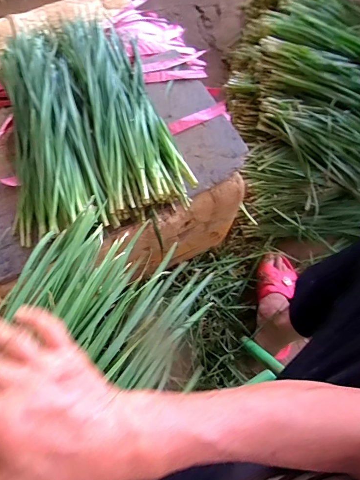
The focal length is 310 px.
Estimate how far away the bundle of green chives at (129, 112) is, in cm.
50.9
